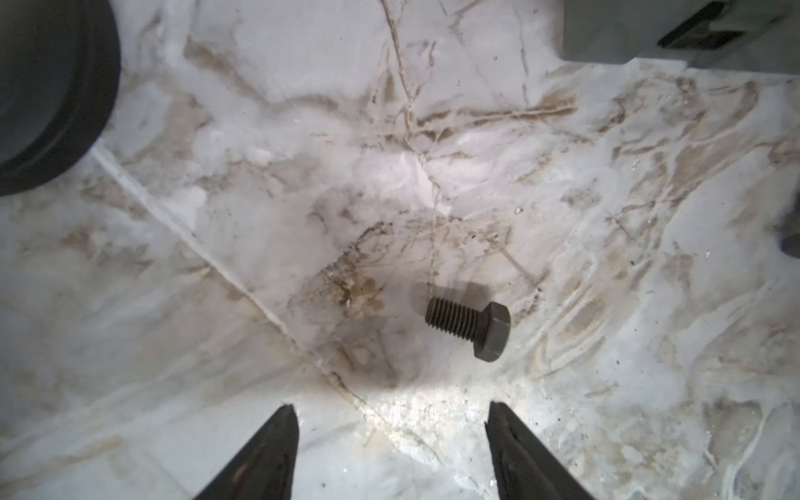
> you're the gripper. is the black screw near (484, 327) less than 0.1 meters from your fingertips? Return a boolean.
true
